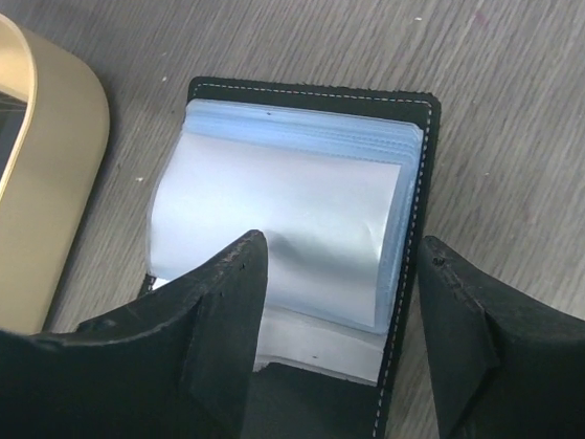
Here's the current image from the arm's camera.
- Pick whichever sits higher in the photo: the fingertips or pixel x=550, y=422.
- the fingertips
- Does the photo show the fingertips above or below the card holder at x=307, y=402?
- above
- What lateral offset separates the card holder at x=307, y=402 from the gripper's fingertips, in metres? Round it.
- left 0.01 m
